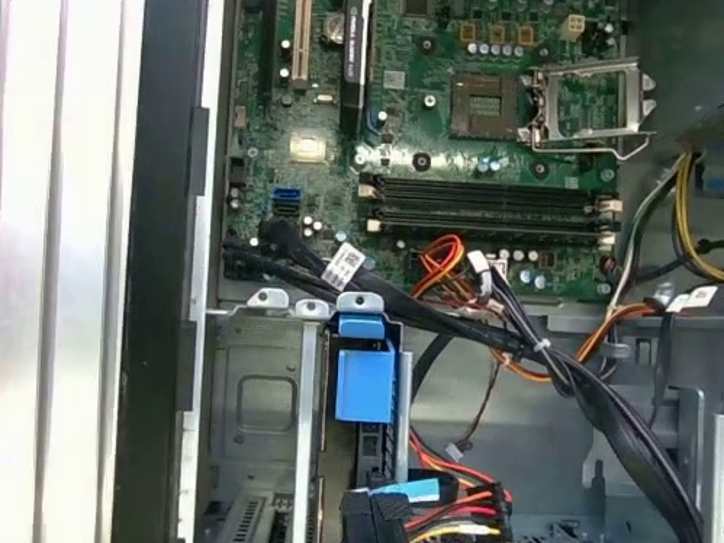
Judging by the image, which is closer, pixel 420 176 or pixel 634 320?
pixel 634 320

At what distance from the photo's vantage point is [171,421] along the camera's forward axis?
0.192 m

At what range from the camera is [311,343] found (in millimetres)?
215

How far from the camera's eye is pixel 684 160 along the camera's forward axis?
363mm

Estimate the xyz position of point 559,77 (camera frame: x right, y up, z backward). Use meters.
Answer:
(0.123, 0.121, -0.370)

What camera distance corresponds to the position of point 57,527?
350 mm

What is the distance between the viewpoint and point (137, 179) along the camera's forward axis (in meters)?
0.196

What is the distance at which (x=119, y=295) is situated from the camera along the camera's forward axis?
365 millimetres

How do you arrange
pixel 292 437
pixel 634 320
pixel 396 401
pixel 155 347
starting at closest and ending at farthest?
pixel 155 347 < pixel 396 401 < pixel 634 320 < pixel 292 437

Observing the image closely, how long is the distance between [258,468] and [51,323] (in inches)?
6.42

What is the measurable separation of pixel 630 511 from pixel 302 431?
0.758 ft

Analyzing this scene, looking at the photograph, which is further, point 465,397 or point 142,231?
point 465,397

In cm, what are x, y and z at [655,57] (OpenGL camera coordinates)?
(17.4, 12.7, -35.4)

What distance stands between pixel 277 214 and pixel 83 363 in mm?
159

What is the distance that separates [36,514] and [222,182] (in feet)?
0.798

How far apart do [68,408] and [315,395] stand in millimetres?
226

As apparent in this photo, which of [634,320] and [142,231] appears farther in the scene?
[634,320]

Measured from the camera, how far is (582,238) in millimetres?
349

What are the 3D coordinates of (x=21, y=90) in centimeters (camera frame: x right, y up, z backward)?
(-22.3, 11.8, -36.8)

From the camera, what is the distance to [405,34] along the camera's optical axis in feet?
1.219

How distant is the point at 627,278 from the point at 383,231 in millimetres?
153

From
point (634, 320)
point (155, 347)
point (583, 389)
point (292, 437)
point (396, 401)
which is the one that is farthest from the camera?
point (292, 437)

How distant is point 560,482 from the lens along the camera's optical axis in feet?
1.220
